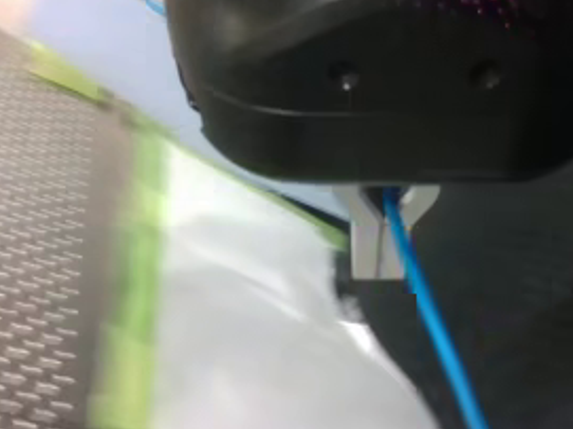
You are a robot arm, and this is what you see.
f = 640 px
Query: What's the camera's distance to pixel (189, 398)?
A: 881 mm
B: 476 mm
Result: B
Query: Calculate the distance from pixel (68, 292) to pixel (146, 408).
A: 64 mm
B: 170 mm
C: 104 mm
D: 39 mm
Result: C
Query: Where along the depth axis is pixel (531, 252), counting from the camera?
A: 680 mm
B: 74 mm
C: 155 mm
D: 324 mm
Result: A
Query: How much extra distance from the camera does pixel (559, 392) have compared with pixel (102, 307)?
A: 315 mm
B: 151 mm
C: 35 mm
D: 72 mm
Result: B
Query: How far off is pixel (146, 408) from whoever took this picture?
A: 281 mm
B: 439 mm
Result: B
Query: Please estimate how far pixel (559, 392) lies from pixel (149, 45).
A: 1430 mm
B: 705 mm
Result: B
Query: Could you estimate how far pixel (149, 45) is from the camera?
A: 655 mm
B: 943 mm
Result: B
